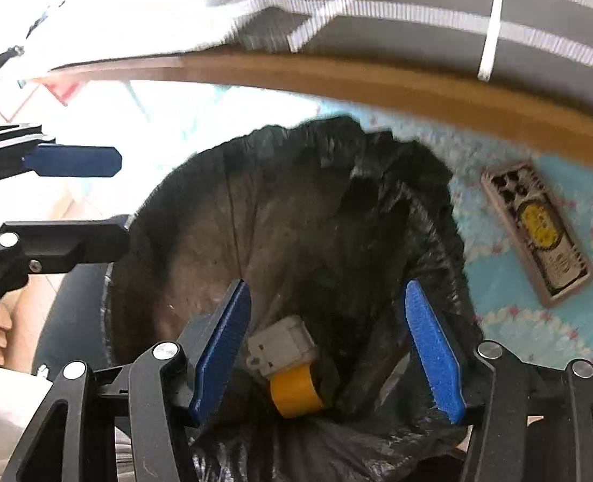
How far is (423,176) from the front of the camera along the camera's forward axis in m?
0.159

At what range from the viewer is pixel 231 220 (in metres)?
0.247

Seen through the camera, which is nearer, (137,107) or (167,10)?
(167,10)

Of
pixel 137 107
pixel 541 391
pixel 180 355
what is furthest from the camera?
pixel 137 107

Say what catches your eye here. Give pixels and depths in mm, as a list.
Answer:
- black bag (281, 222): 252 mm
- blue floor mat (577, 341): 224 mm
- table (550, 12): 59 mm
- flat patterned box (539, 233): 267 mm
- yellow tape roll (296, 392): 270 mm

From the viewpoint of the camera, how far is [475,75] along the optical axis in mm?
56

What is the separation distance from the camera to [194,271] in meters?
0.262

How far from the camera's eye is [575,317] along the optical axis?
23.1 centimetres

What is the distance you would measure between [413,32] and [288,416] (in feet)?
0.952

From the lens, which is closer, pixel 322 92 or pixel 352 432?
pixel 322 92

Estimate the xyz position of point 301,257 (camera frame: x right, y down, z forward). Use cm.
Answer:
(0.4, 1.4, 28.5)

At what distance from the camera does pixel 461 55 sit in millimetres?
59

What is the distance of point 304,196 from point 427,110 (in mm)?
158

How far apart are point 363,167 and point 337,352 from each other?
0.188 metres

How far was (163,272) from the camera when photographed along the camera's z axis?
9.70 inches

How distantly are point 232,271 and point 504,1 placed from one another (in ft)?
0.858

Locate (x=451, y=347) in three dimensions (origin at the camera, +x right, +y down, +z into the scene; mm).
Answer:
(39, 28, 75)

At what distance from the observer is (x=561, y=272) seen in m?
0.247
